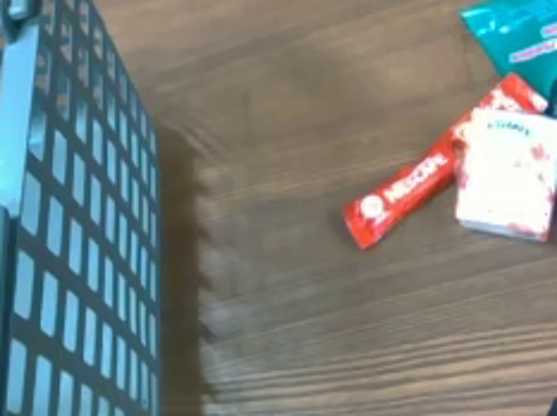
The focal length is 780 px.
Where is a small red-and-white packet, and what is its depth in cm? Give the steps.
Location: (515, 158)
Edge pixels: (500, 232), (522, 114)
Span in the image = √((522 − 500)² + (232 − 114)²) = 120 px
Actual span ≈ 7.5 cm
Depth = focal length × actual span ÷ span in the image = 780 × 7.5 ÷ 120 = 48.8 cm
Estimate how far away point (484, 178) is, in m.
0.48
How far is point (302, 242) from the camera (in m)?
0.53
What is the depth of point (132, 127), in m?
0.51
